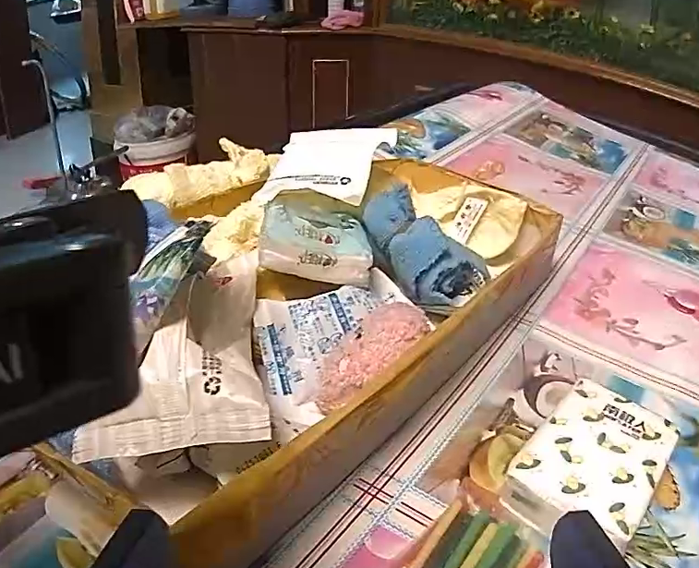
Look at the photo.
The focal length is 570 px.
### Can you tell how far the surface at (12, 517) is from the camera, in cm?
About 18.4 cm

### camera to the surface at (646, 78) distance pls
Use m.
About 1.156 m

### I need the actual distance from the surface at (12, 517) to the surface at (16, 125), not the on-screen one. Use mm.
About 3695 mm

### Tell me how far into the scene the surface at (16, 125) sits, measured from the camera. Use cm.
About 308.9 cm

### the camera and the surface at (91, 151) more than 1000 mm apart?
Yes

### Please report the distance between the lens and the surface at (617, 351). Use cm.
About 28.4 cm

